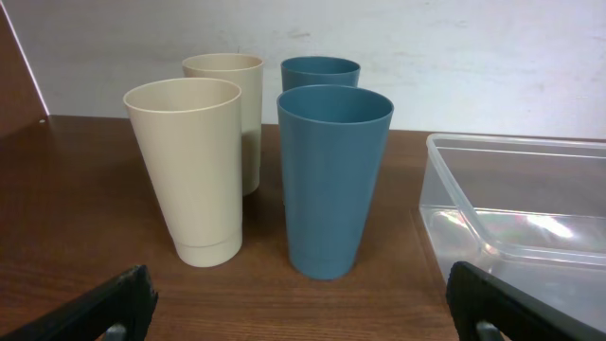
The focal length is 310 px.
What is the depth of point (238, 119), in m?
0.252
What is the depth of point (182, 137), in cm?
22.2
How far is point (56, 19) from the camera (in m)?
0.551
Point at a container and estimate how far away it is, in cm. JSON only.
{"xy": [512, 206], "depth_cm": 38.8}
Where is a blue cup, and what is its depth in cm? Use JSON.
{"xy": [320, 147], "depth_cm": 21.3}
